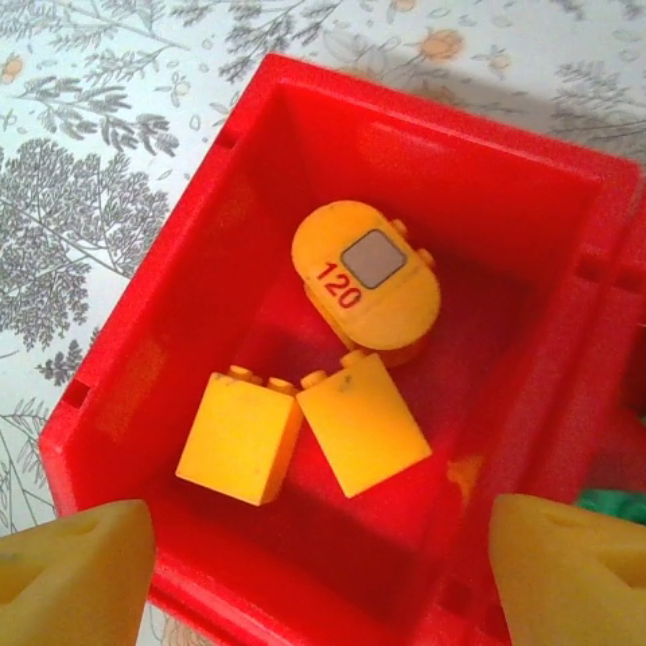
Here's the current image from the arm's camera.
Since the yellow brick near (237, 451) won't move, the bright red plastic tray near (555, 283) must go to the left in the image to meet it.
Sliding the bright red plastic tray near (555, 283) over to the yellow brick near (237, 451) would move it in the image in this vertical direction: down.
